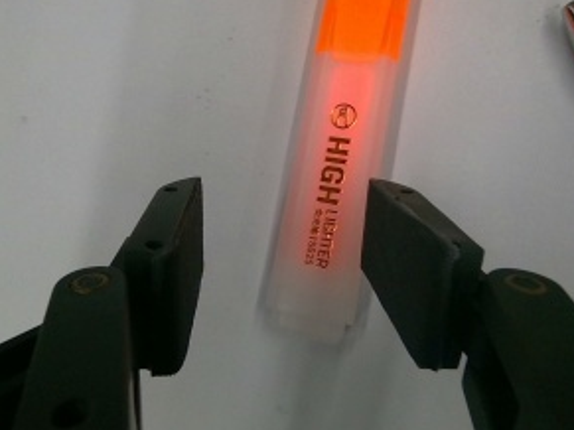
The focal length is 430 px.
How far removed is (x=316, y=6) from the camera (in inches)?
5.36

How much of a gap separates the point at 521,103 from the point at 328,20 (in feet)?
0.197

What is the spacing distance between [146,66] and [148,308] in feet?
0.334

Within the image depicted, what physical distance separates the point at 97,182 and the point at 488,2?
0.137m

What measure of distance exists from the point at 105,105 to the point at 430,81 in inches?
4.28

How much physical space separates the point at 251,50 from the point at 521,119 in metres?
0.084

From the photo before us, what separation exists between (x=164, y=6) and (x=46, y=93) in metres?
0.055

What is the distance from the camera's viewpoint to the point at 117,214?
0.478ft

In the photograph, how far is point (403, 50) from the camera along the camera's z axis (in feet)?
0.432

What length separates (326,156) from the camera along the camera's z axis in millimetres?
121

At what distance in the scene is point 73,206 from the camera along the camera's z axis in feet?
0.488

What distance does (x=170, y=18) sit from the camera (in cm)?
14.4

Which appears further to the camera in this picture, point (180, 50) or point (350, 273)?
point (180, 50)

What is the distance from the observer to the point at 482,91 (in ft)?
0.420

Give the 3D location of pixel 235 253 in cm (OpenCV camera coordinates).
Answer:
(-1.7, 1.2, 13.9)

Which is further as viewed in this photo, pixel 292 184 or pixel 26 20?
pixel 26 20

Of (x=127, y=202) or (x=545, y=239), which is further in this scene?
(x=127, y=202)

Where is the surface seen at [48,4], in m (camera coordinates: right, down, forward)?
(-0.090, -0.079, 0.152)

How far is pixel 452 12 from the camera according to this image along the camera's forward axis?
0.426ft

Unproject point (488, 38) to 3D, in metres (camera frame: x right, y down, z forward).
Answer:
(0.058, -0.052, 0.128)

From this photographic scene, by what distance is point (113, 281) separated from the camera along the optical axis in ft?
0.232
